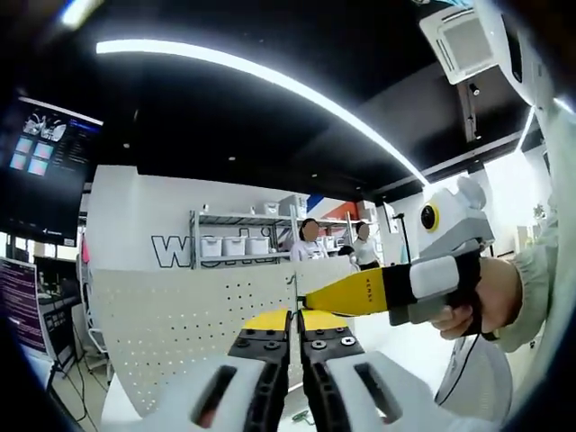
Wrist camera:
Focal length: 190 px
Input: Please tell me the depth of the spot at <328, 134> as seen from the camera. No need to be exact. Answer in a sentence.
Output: Looking through the camera, the spot at <328, 134> is about 267 centimeters away.
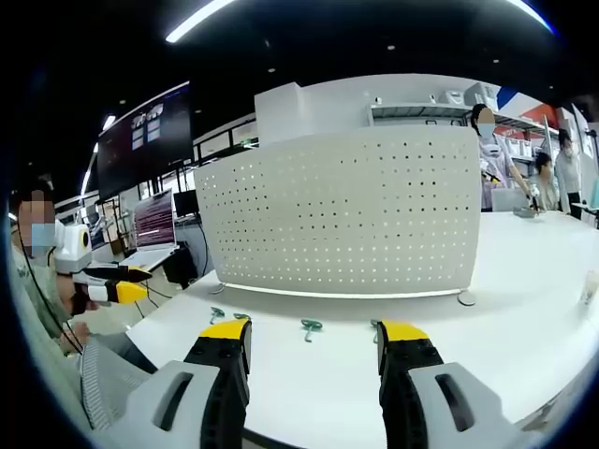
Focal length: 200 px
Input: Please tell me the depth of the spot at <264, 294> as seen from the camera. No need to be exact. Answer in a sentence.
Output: Looking through the camera, the spot at <264, 294> is about 51 centimeters away.
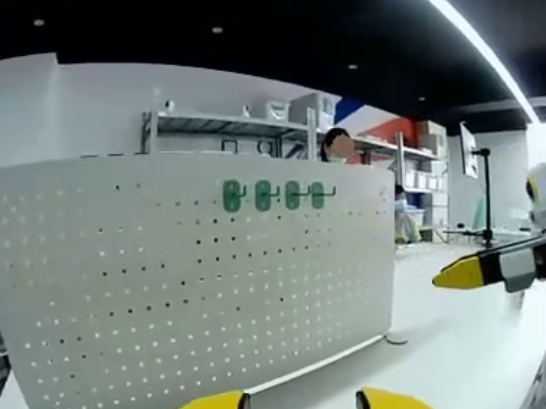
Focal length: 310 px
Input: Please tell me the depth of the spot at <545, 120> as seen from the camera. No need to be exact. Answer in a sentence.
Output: Looking through the camera, the spot at <545, 120> is about 370 centimeters away.
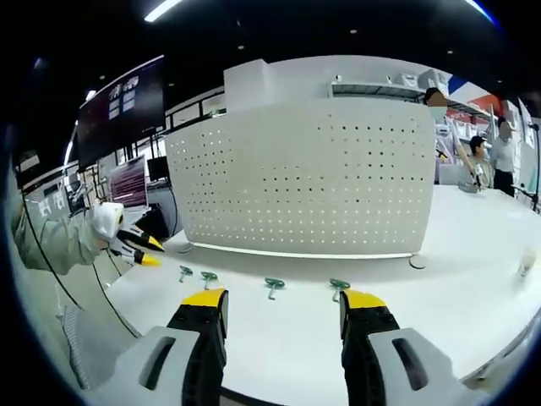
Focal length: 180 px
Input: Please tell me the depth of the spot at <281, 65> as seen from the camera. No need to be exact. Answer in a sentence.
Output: Looking through the camera, the spot at <281, 65> is about 228 centimeters away.
